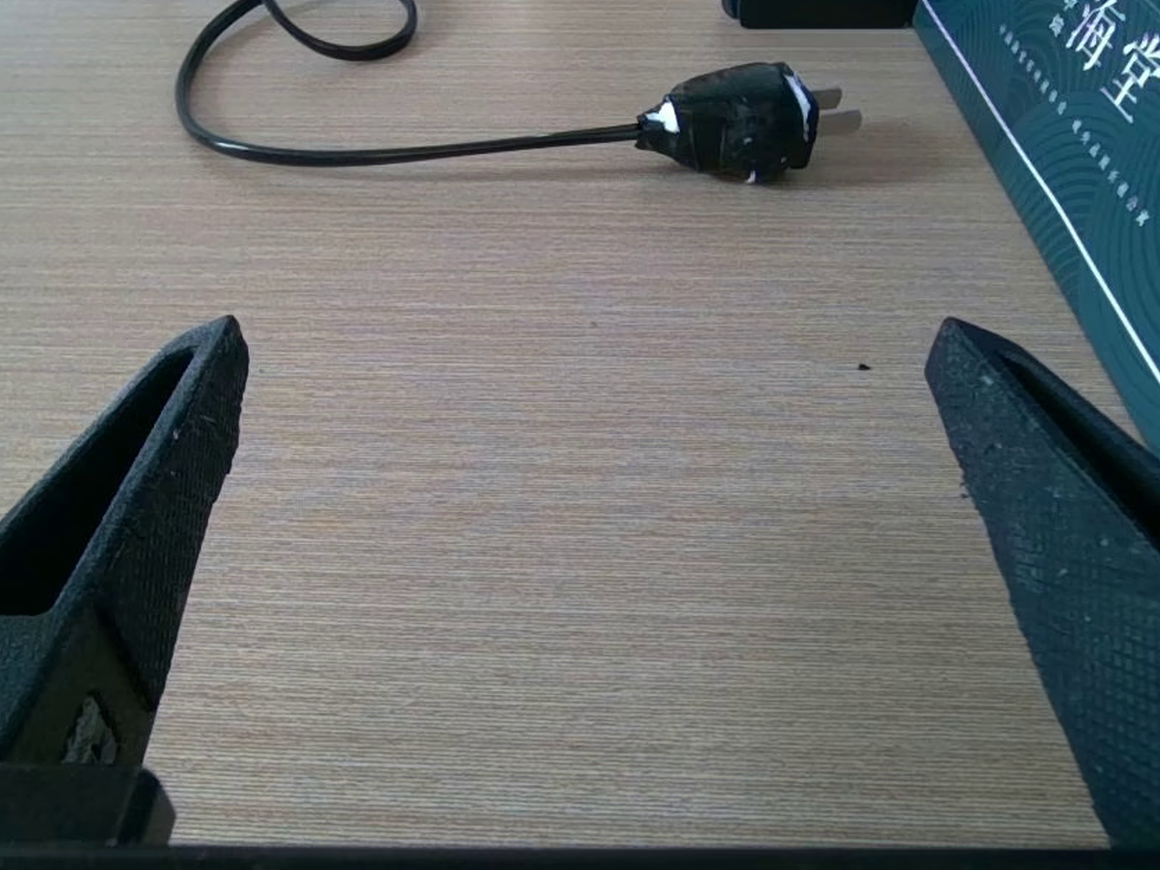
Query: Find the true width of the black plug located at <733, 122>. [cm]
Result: 2.9 centimeters
